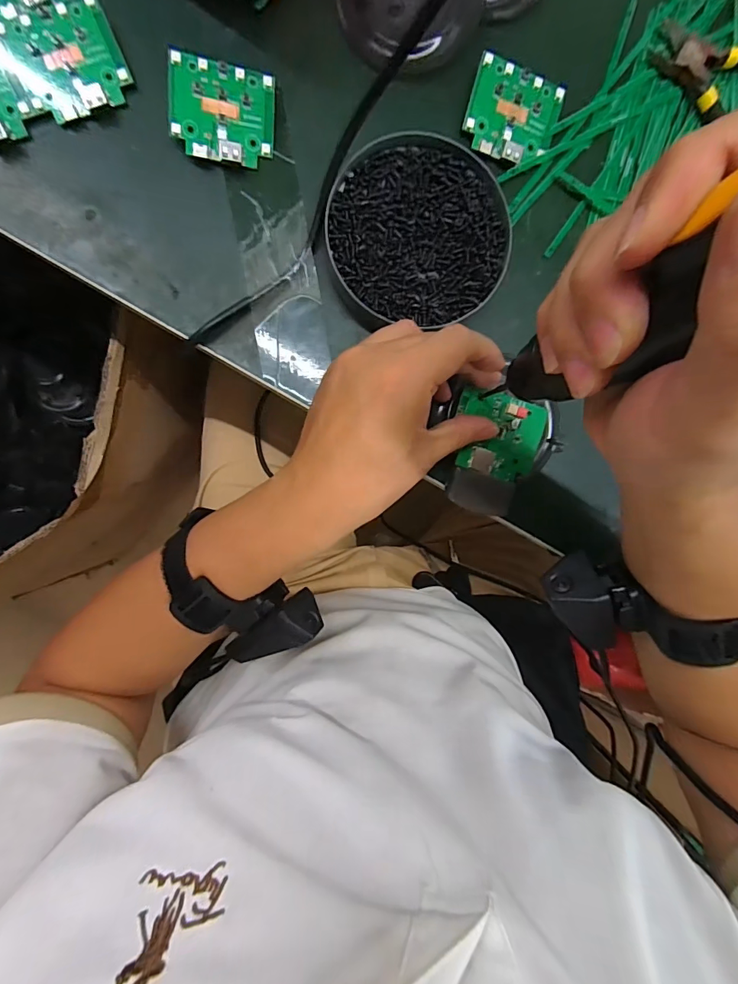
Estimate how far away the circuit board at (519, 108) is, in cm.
27.5
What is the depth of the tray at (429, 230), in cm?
26.8
